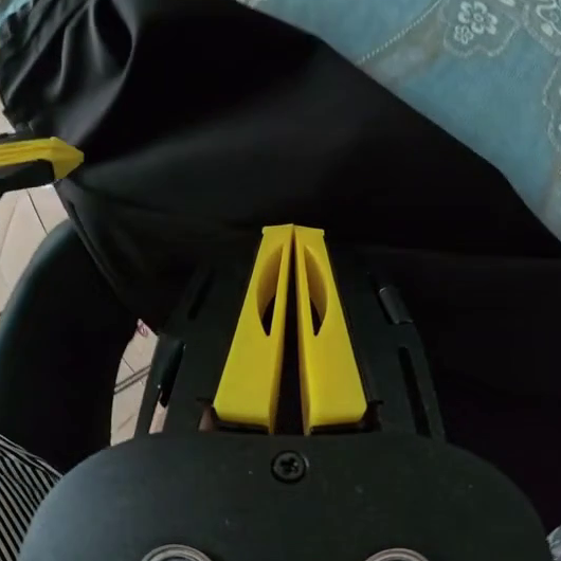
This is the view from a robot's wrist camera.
[request] From where this photo was taken, how far away is the spot at (339, 152)? No need to be exact.
[reply] I'd say 9 inches.
[request] From where this photo was taken, how far away is the spot at (463, 62)? No need to be exact.
[reply] I'd say 8 inches.
[request] From where this photo was taken, how far away is the spot at (300, 84)? No need to be exact.
[reply] I'd say 10 inches.
[request] From where this photo was taken, how far away is the spot at (313, 72)? No need to be exact.
[reply] I'd say 10 inches.
[request] From where this photo was taken, how far away is the spot at (440, 47)? No need to be exact.
[reply] I'd say 8 inches.
